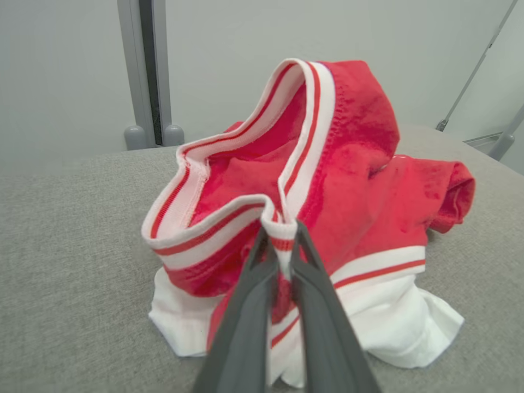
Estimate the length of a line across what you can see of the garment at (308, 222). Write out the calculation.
Physical span ≈ 16.8 cm
Endpoints: (150, 209), (425, 232)
Apparent span = √((425 − 150)² + (232 − 209)²) = 276 px
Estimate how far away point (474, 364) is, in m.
0.156
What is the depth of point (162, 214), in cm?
13.1
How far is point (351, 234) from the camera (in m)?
0.126
